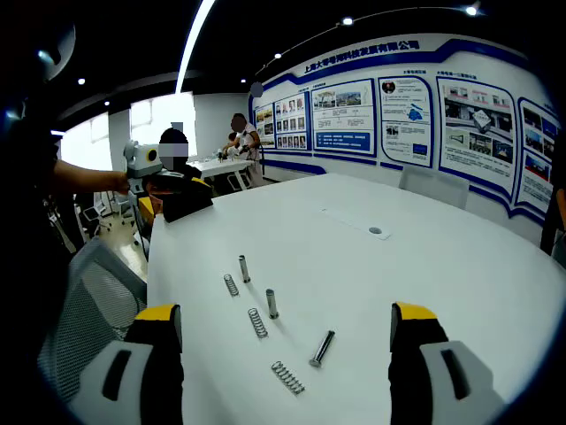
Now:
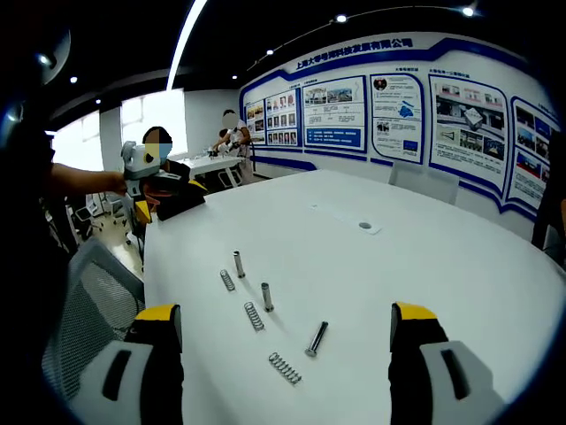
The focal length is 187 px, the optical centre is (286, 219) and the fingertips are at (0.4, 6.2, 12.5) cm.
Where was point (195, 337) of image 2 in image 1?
[198, 342]
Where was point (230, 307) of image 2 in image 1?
[233, 312]
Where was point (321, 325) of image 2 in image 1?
[327, 334]
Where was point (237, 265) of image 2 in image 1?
[242, 269]
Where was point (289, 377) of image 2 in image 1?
[292, 387]
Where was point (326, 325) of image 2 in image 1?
[332, 334]
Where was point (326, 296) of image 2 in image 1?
[333, 302]
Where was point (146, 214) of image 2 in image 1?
[150, 212]
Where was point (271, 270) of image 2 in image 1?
[276, 275]
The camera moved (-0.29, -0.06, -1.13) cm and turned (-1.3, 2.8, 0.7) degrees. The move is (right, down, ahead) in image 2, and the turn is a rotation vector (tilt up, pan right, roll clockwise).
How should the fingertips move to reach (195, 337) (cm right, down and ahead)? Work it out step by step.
In image 1: (198, 342)
Lens distortion: too large to triangulate
Estimated depth ≈ 22.2 cm
Right of the camera ≈ -14.2 cm
Down from the camera ≈ 18.4 cm
From the fingertips = (right, down, depth) − fingertips = (-14.2, 18.4, 22.2) − (0.4, 6.2, 12.5) = (-14.6, 12.2, 9.7) cm
Is that point where the fingertips would close? no
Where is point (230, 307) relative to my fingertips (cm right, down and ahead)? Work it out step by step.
In image 1: (233, 312)
Lens distortion: too large to triangulate
Estimated depth ≈ 28.6 cm
Right of the camera ≈ -9.6 cm
Down from the camera ≈ 15.2 cm
From the fingertips = (right, down, depth) − fingertips = (-9.6, 15.2, 28.6) − (0.4, 6.2, 12.5) = (-10.0, 9.0, 16.1) cm
Is that point where the fingertips would close? no
